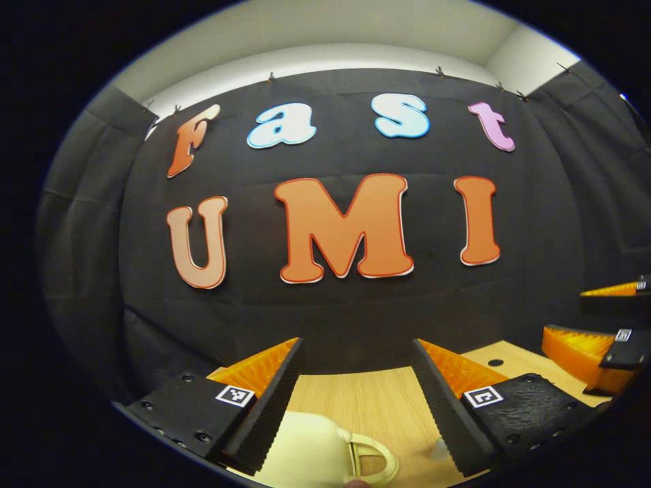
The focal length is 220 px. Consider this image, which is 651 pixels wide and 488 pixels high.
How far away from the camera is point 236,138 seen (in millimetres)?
613

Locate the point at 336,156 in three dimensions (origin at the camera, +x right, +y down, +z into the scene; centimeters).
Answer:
(2.5, -28.9, 58.3)

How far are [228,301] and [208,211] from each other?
0.318 meters

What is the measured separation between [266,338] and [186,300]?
1.028ft

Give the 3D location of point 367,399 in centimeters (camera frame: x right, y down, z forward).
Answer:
(9.3, 49.1, 44.9)

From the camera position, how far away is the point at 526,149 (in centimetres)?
49.7

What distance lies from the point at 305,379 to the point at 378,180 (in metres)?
0.751

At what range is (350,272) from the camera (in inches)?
23.34

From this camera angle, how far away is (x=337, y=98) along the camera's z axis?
23.23 inches

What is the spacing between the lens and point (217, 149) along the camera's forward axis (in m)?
0.614

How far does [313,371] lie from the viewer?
614 mm

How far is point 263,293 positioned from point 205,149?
588mm

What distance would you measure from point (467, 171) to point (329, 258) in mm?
549

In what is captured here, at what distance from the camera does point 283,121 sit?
0.600 meters

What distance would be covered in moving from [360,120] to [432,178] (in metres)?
0.312

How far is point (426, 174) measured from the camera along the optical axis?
564 mm

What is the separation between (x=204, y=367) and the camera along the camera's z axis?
2.013 ft

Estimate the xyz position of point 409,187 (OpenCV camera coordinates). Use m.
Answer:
(0.234, -0.186, 0.566)
